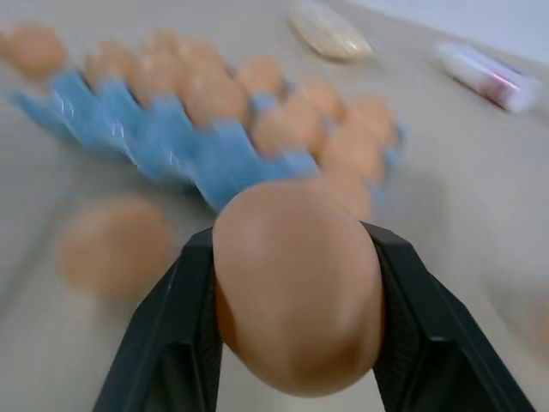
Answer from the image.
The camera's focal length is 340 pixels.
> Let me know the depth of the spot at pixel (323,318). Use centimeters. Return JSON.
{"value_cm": 6.3}
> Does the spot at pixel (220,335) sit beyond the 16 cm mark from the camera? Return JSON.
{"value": false}
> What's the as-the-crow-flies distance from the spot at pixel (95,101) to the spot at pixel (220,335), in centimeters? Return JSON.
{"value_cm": 20.8}
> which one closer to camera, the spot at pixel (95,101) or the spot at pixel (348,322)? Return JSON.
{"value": "spot at pixel (348,322)"}
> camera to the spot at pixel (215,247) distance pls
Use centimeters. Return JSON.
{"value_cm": 7.2}
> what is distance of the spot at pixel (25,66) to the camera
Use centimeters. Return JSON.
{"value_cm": 26.1}
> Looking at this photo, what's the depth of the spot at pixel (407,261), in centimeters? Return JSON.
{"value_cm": 6.9}
